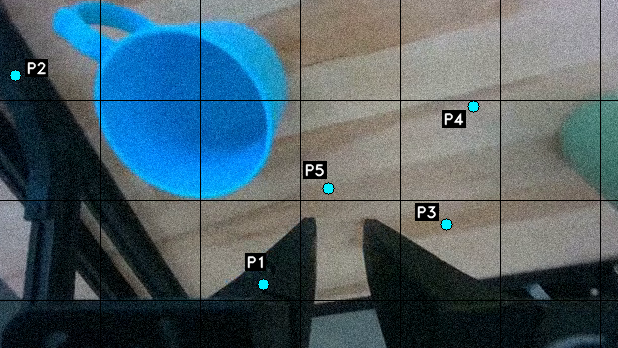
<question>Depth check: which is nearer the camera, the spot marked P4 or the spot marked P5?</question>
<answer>The spot marked P4</answer>
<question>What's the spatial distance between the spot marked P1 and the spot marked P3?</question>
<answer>0.31 metres</answer>
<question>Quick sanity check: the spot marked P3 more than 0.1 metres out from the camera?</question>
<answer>Yes</answer>
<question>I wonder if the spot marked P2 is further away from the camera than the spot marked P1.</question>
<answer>Yes</answer>
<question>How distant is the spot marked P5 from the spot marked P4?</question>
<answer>0.14 metres</answer>
